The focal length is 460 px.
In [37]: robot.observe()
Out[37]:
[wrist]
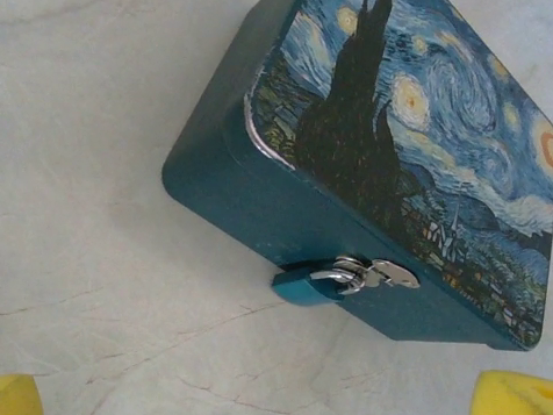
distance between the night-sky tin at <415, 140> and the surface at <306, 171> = 2.3 inches.
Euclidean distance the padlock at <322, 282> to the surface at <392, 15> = 4.4 inches.
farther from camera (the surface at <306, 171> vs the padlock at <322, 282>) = The padlock at <322, 282>.
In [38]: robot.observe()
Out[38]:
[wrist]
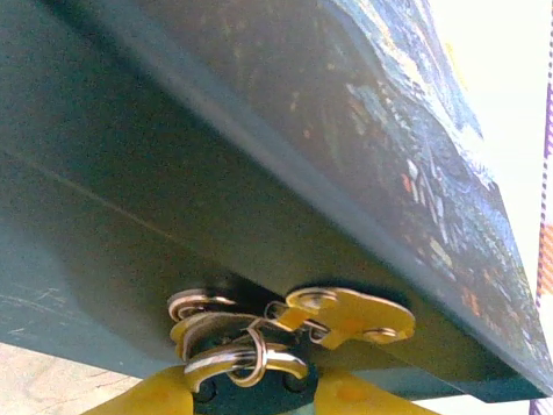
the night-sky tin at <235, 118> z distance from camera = 1.5 inches.
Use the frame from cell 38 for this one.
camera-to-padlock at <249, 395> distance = 3.3 inches.
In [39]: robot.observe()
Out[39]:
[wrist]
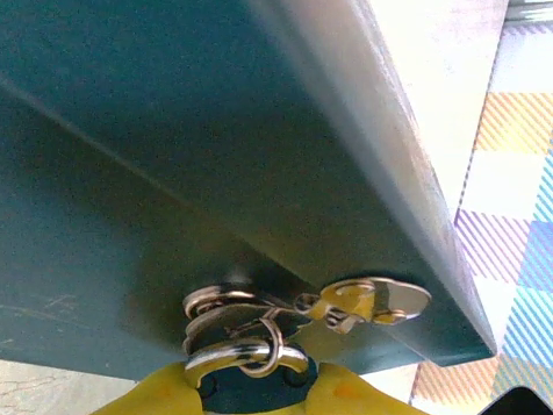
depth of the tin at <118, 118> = 1.6 inches.
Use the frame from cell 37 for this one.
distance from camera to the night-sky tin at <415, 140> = 7.1 inches.
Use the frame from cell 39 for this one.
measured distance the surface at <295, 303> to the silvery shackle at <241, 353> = 0.5 inches.
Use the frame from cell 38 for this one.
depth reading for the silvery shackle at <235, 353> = 3.0 inches.
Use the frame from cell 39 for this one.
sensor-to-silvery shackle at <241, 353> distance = 3.0 inches.
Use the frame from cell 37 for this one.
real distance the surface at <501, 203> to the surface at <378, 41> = 3.6 inches.
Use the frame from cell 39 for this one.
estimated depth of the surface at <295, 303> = 3.2 inches.
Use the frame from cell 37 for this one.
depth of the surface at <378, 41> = 7.0 inches.
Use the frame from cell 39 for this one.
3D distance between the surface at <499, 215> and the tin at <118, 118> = 26.3 inches.
